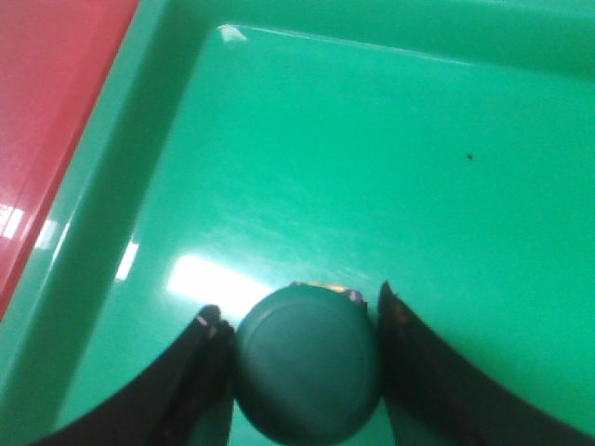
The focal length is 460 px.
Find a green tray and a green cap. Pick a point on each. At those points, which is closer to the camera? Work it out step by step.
Green tray: at (356, 144), depth: about 21.8 cm
Green cap: at (307, 375), depth: about 9.8 cm
Compare the depths: 9.8 < 21.8
Answer: green cap
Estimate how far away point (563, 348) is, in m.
0.182
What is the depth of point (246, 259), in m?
0.210
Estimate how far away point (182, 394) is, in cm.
7.6
